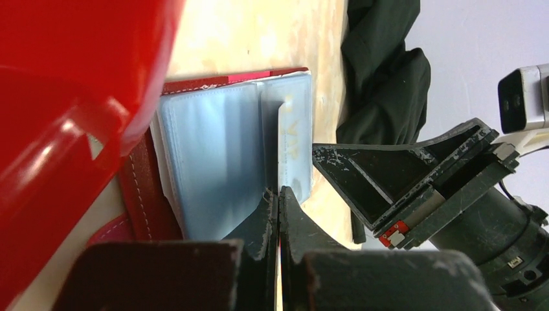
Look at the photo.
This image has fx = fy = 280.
(1) Looking at this photo, is the surface at (501, 172) or the surface at (270, 221) farther from where the picture was taken?
Solution: the surface at (501, 172)
(2) depth check: the surface at (346, 113) beyond the surface at (347, 218)? Write 1 for yes and 0 for no.
Solution: 0
(3) Compute the depth of the surface at (134, 211) in camera coordinates. No need to be exact.
Solution: 10 cm
